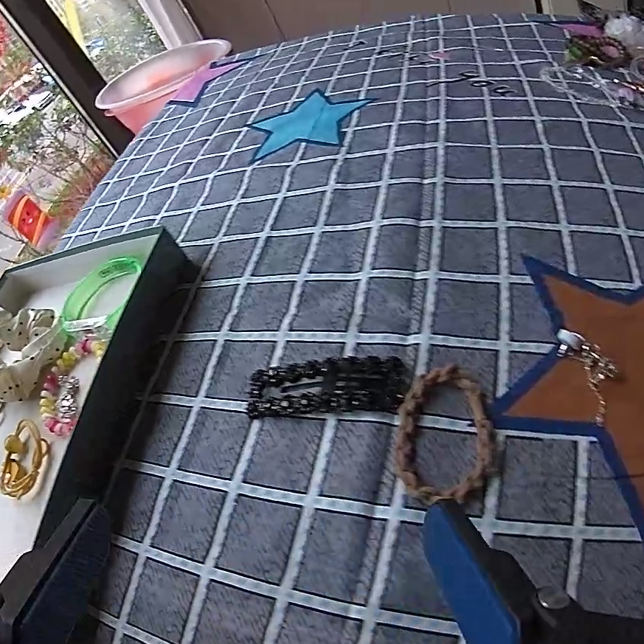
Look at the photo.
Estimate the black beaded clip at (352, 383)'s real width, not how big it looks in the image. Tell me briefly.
Just about 0.027 metres.
